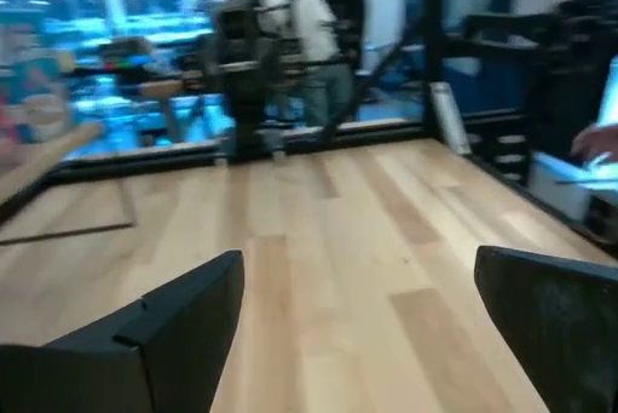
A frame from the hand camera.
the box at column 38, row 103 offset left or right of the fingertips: Left 0.30 m
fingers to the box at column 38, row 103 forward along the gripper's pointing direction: 0.31 m
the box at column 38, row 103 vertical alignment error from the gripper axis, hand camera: Up 0.01 m
